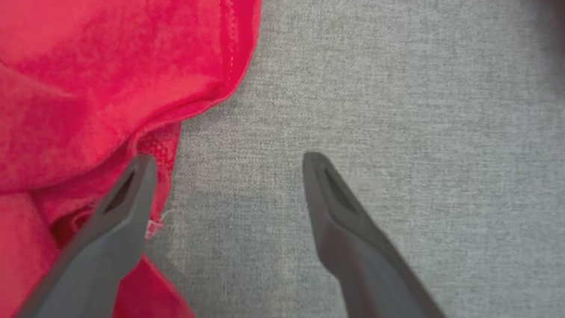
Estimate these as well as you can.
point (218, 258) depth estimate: 13.4 cm
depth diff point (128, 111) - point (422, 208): -4.1 cm
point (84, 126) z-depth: 10.2 cm
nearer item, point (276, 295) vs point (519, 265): point (276, 295)
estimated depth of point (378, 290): 7.3 cm
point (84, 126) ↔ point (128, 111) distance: 1.4 cm
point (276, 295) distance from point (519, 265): 9.8 cm
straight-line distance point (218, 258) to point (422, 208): 7.9 cm
